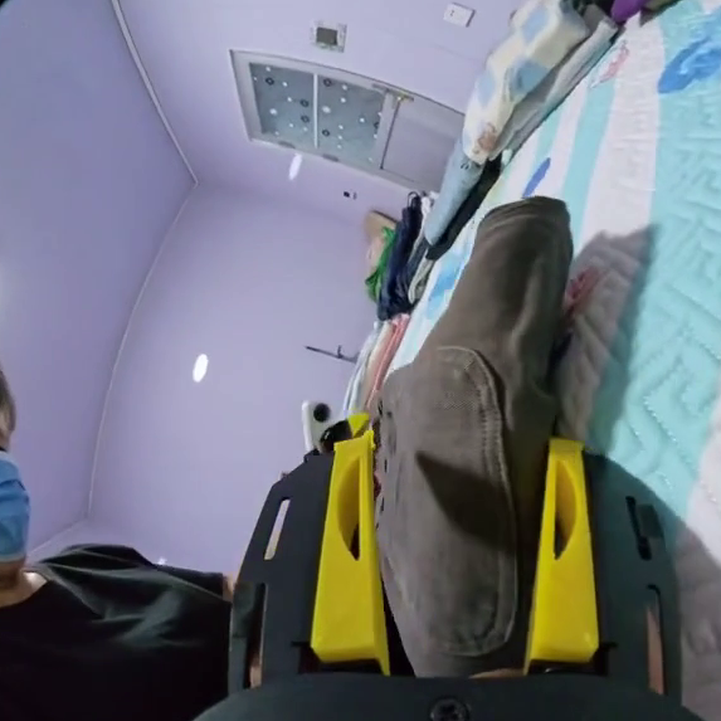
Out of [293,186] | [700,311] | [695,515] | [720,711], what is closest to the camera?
[720,711]

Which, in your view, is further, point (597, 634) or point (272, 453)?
point (272, 453)

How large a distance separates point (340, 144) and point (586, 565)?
2469mm

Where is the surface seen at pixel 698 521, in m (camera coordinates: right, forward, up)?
(0.093, 0.060, -0.041)

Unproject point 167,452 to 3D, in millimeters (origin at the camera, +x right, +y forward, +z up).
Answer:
(-1648, 2774, -664)

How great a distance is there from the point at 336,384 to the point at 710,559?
2.97m

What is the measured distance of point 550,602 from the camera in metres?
0.05

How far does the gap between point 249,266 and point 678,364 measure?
126.53 inches

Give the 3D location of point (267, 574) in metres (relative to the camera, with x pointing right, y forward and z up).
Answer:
(-0.024, 0.071, -0.046)

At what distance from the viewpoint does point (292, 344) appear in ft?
9.81

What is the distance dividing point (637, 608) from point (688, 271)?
130 millimetres

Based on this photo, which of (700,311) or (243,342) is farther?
(243,342)

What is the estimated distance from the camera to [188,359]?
2884 millimetres

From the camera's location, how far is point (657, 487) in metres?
0.08

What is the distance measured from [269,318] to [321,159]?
129.2 cm

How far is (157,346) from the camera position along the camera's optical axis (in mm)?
2874

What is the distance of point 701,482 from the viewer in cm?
6.5

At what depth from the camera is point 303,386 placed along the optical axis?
2960 mm

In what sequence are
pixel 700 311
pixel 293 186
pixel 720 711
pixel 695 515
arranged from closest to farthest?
pixel 720 711 < pixel 695 515 < pixel 700 311 < pixel 293 186

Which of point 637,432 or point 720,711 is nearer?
point 720,711

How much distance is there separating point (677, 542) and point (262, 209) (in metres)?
3.44

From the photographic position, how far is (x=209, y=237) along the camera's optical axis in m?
3.02

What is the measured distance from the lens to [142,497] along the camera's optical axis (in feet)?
8.91
